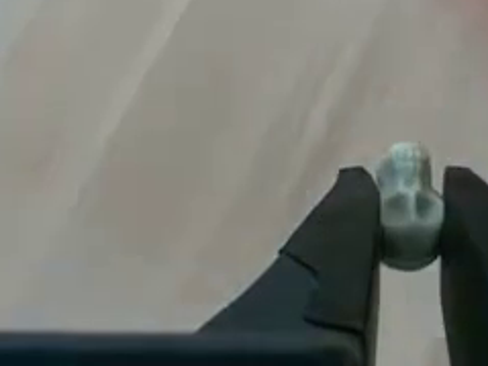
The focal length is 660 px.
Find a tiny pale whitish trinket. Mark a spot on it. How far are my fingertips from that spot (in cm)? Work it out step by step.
Where the fingertips would meet: pixel (404, 205), depth: about 11.0 cm
Tiny pale whitish trinket: pixel (405, 201), depth: about 10.0 cm
Ahead = object depth - fingertip depth = 10.0 - 11.0 = -1.0 cm
Right of the fingertips: about -0.1 cm
Down from the fingertips: about -0.2 cm
Straight-line distance = sqrt(ahead^2 + right^2 + down^2) = sqrt((-1.0)^2 + (-0.1)^2 + (-0.2)^2) = 1.0 cm
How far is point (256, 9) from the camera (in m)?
0.238
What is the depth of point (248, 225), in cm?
23.3
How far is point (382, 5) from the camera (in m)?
0.245
